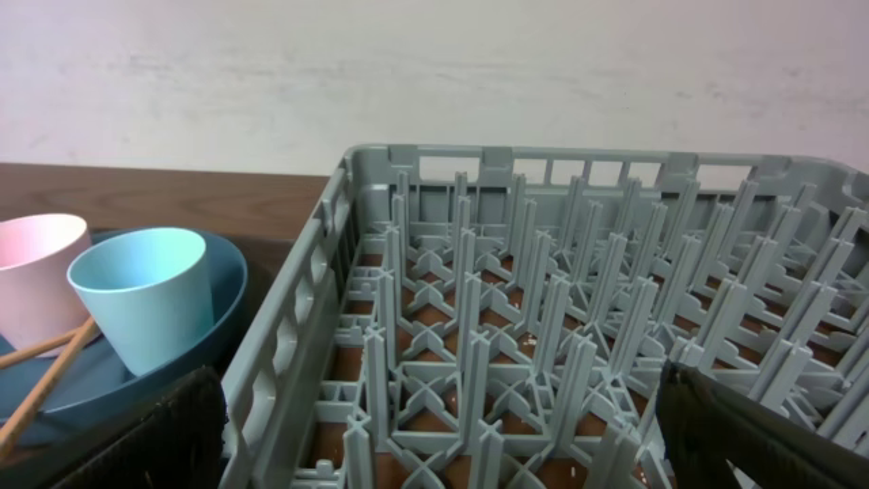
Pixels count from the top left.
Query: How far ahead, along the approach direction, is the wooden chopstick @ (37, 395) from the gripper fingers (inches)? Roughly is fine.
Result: 4
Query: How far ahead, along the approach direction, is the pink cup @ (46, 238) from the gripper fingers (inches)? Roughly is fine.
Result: 8
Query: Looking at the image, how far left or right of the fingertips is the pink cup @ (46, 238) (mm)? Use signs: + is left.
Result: +273
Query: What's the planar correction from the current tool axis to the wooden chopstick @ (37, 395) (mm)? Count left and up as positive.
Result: [+201, -93]
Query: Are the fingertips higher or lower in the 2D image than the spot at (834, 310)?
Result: lower
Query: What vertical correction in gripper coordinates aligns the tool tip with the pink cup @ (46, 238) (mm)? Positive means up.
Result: -54
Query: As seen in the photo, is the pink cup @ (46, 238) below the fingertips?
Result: no
